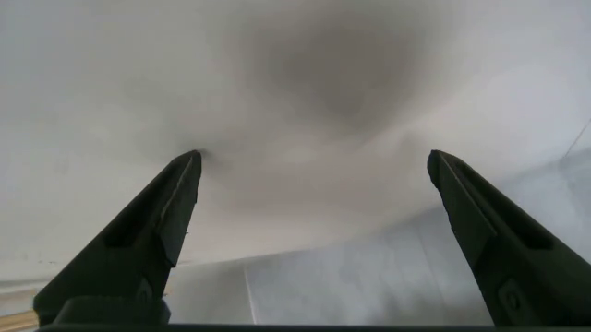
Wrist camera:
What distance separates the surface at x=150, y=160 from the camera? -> 13.4 cm
